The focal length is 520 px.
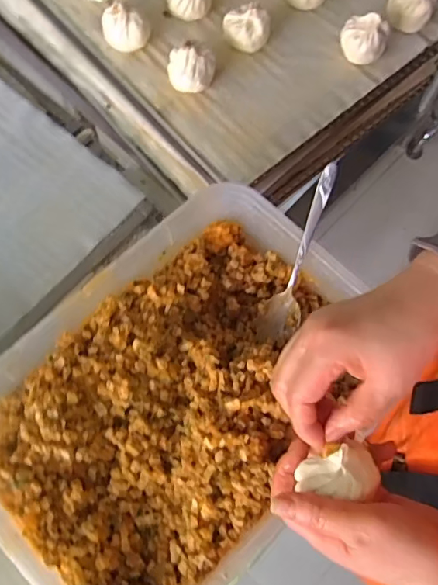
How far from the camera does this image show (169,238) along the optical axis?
531 millimetres

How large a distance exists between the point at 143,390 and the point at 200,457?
0.082 m

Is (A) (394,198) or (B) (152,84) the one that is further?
(A) (394,198)

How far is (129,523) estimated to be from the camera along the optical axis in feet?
1.447

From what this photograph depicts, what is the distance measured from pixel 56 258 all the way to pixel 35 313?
0.269ft

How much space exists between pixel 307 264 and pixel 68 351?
9.81 inches

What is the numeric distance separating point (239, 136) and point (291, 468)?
1.398 ft

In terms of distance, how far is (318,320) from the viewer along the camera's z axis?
0.340 m

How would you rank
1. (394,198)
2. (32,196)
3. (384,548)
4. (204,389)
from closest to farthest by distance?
(384,548), (204,389), (32,196), (394,198)

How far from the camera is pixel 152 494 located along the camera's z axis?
452 mm

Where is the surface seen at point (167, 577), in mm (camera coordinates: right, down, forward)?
(-45, 241, 411)

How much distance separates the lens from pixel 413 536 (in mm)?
297

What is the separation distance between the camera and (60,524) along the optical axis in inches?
16.64

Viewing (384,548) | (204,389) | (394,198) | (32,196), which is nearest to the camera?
(384,548)

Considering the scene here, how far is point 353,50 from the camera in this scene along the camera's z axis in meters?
0.666

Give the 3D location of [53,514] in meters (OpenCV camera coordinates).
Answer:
(-0.143, 0.192, 0.422)

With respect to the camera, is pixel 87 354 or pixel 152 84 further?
pixel 152 84

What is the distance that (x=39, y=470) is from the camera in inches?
17.05

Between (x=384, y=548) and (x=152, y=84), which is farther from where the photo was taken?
(x=152, y=84)

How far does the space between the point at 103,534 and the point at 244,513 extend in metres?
0.123

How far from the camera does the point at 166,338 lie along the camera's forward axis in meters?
0.494

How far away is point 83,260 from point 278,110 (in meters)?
0.302

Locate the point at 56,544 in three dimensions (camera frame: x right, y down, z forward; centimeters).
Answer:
(-13.7, 21.3, 41.0)
